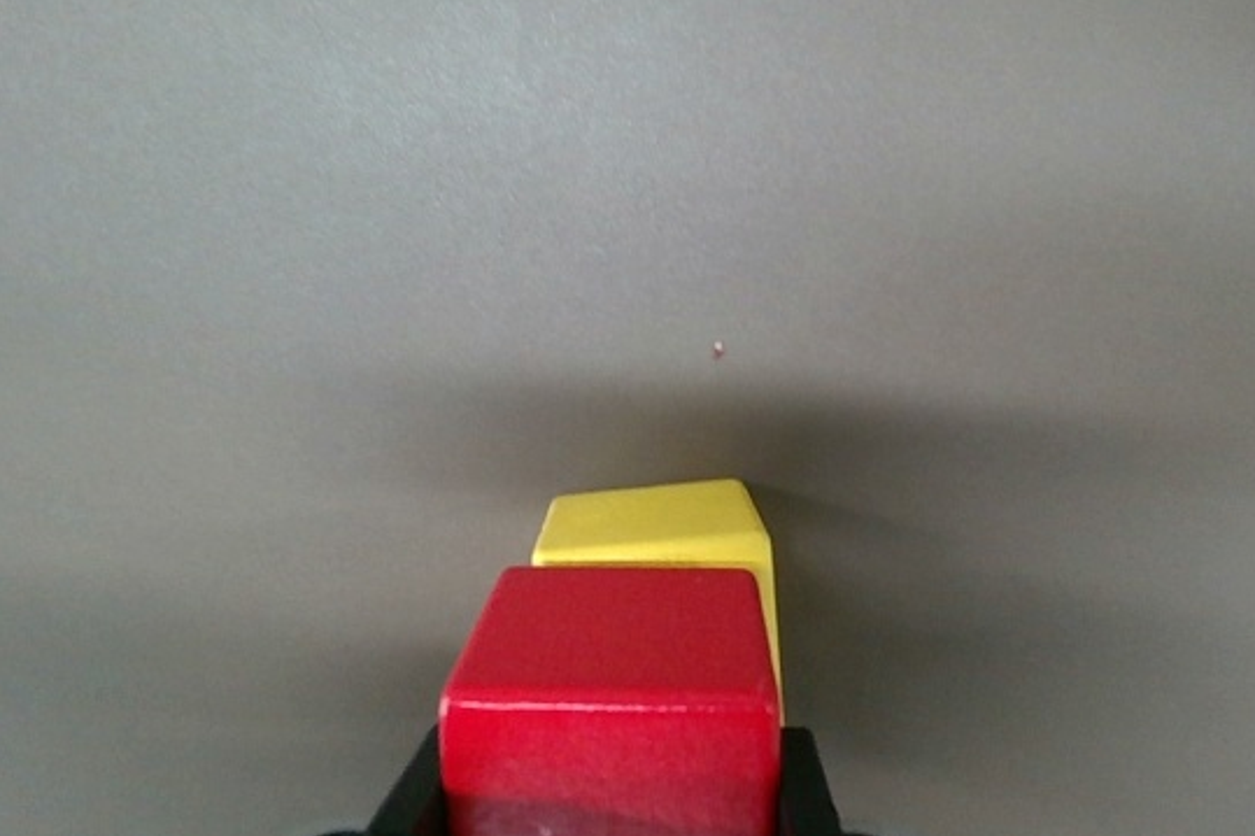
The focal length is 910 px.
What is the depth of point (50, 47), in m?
0.204
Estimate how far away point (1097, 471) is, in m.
0.239
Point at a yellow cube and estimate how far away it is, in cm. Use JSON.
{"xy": [685, 522], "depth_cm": 20.5}
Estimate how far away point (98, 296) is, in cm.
21.6
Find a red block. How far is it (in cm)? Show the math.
Position in the image: (608, 704)
Opposite edges: (443, 769), (778, 769)
Span in the image = 778 − 443 = 335 px
True span ≈ 5.1 cm
Depth = focal length × true span / span in the image = 910 × 5.1 / 335 = 13.9 cm
